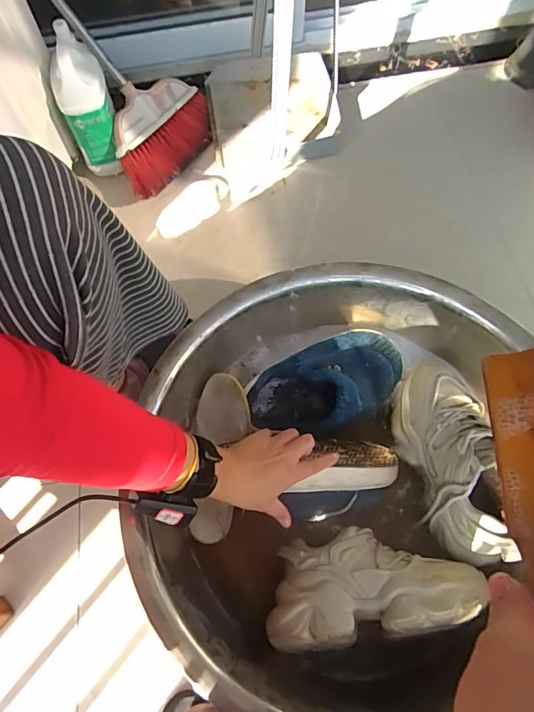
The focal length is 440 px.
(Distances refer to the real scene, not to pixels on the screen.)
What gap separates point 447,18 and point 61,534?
1407 millimetres

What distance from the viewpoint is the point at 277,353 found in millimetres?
731

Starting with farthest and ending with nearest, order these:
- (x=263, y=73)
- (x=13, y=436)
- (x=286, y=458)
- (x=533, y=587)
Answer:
1. (x=263, y=73)
2. (x=286, y=458)
3. (x=13, y=436)
4. (x=533, y=587)

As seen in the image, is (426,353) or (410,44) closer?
(426,353)

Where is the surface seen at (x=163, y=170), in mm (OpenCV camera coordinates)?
(-216, -383, 915)

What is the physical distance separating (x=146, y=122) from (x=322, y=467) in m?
0.769

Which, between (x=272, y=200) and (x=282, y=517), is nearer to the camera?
(x=282, y=517)

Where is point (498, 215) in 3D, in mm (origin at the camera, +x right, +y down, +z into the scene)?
(441, -267, 877)

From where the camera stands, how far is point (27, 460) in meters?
0.318

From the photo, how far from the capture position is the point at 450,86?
1058 mm

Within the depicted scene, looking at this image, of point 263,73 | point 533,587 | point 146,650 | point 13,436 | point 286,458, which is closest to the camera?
point 533,587

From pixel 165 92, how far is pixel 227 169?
0.211m

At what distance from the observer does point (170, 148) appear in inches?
37.01

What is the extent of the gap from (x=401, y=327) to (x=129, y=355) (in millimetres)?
411

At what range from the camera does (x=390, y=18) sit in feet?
3.569

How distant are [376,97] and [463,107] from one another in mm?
194

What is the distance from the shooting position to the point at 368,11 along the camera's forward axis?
42.95 inches

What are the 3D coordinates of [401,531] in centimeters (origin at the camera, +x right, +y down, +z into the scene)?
(17.7, 23.5, 60.2)

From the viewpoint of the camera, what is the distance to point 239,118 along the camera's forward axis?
1018 millimetres

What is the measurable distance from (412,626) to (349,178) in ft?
2.656

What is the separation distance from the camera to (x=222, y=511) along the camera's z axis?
632 millimetres

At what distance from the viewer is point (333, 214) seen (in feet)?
2.933

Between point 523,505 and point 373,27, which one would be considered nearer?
point 523,505
